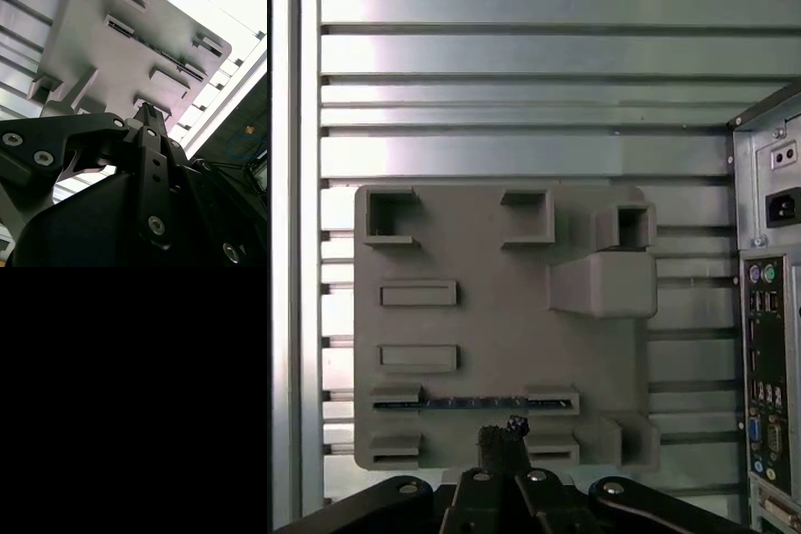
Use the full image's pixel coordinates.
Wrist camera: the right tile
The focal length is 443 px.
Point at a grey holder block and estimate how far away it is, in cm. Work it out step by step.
Pixel: (486, 323)
Endpoints: (354, 328), (647, 328)
Size in pixels = 647 - 354 = 293 px
Real size: about 21.7 cm
Distance from the camera = focal length * real size / size in pixels = 443 * 21.7 / 293 = 32.8 cm
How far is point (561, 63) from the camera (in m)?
0.339
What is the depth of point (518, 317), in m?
0.325
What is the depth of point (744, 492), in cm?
33.2
